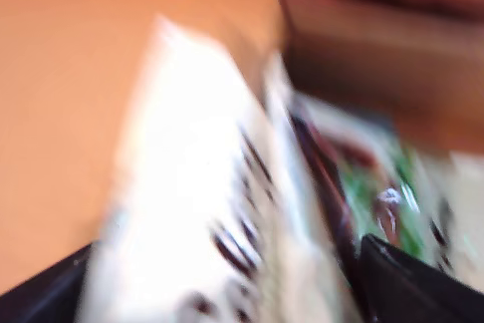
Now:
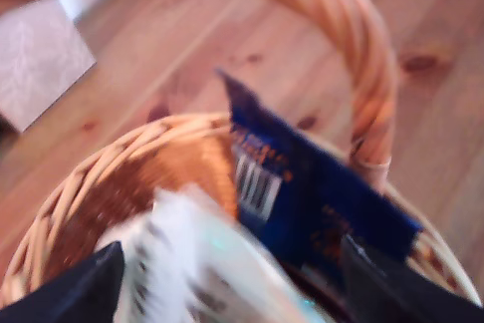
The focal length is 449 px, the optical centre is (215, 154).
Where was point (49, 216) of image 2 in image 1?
out of view
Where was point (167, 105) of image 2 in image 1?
out of view
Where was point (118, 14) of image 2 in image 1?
out of view
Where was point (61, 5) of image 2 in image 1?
out of view
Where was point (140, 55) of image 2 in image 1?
out of view
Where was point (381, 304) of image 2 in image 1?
on the gripper
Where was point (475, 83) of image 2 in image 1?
out of view
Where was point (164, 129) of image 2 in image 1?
out of view
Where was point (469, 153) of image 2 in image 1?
out of view
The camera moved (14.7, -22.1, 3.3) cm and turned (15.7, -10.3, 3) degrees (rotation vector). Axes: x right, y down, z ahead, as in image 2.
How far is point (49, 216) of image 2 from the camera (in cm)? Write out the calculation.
Same point in image 1: out of view, so can't triangulate
Depth: about 22.6 cm
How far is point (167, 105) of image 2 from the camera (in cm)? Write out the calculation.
Same point in image 1: out of view, so can't triangulate
Depth: about 42.7 cm
